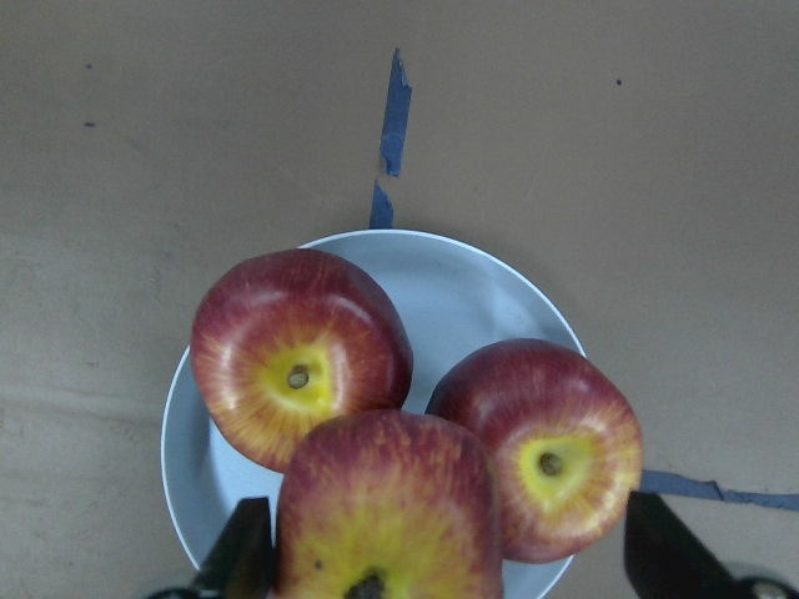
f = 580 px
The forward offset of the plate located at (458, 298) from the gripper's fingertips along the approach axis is 9.2 cm.
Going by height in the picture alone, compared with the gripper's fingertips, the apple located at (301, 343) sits higher.
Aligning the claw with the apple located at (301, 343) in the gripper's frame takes 4.4 cm left and 4.2 cm up.
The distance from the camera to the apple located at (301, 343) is 18.2 cm.
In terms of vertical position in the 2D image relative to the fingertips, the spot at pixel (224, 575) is further down.
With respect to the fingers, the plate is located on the right.
